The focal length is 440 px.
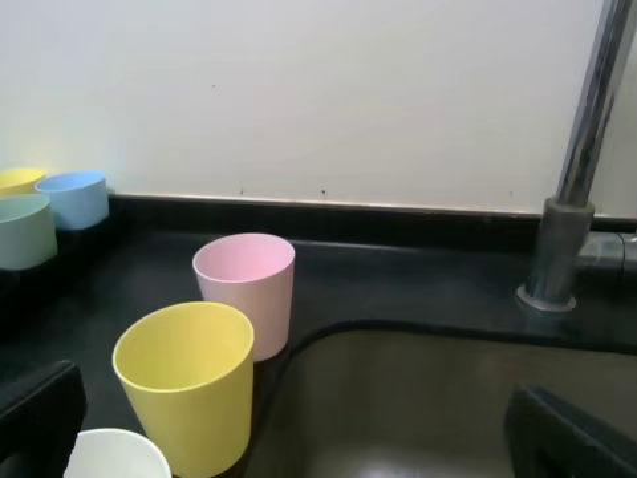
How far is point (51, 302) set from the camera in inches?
16.15

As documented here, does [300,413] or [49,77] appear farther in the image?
[49,77]

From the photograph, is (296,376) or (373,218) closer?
(296,376)

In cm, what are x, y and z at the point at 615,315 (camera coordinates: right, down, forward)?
(25.5, 6.6, 38.7)

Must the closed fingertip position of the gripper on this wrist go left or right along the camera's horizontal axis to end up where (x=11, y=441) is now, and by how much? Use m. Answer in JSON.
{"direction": "left", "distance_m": 0.047}

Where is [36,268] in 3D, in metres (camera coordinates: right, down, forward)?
(-0.267, 0.028, 0.394)

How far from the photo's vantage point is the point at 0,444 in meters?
0.07

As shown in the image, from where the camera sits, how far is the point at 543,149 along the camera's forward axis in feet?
1.49

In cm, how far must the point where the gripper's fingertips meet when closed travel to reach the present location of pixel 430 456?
21.4

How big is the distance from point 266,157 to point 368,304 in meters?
0.21

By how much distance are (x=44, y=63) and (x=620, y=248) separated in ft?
2.05

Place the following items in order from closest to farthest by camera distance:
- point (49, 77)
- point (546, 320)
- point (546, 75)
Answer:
point (546, 320)
point (546, 75)
point (49, 77)

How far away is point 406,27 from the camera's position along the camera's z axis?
0.42 m

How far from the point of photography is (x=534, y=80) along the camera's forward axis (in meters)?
0.43

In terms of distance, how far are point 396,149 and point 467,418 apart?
0.932ft

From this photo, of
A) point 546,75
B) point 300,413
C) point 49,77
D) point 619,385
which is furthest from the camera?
point 49,77

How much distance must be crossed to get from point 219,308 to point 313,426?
0.331 ft

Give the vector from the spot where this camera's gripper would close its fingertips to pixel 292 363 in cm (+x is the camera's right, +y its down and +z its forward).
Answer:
(-1.5, 6.2, 24.2)

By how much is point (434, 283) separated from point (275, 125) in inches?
9.49

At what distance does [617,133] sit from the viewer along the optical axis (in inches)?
17.26

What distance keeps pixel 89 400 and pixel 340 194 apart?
1.077ft

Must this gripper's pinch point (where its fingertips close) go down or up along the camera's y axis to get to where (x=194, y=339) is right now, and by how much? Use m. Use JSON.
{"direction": "down", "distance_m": 0.029}

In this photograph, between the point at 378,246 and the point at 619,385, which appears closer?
the point at 619,385

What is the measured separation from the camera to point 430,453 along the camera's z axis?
273 millimetres

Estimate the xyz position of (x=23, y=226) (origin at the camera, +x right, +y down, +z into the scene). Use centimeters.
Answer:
(-28.1, -1.2, 39.5)

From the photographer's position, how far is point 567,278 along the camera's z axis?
0.38 meters

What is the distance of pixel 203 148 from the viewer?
510 mm
